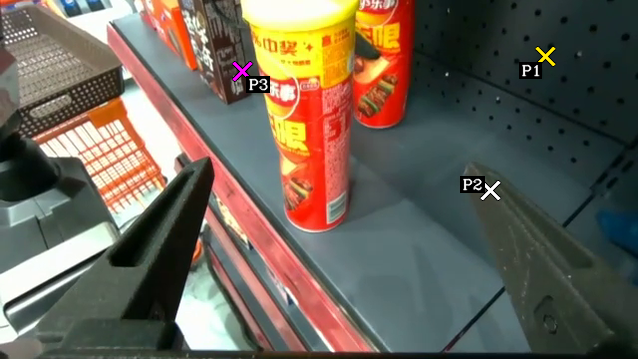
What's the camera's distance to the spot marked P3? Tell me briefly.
Close to 47.7 cm.
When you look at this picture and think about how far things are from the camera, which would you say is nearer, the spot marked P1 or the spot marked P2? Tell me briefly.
The spot marked P2 is closer to the camera.
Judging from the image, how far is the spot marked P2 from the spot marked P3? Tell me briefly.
44.1 cm
